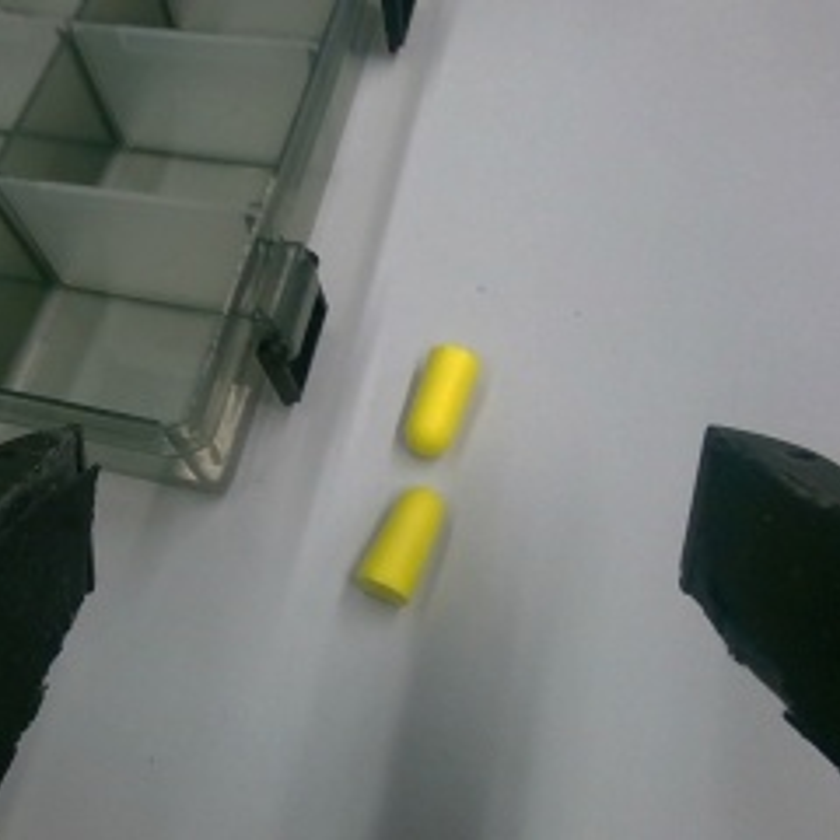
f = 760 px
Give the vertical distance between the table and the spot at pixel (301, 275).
1.2 inches
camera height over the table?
6.6 inches
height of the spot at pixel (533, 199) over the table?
0.0 inches
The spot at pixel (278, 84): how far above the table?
1.2 inches
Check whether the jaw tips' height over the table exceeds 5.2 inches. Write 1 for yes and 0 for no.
0
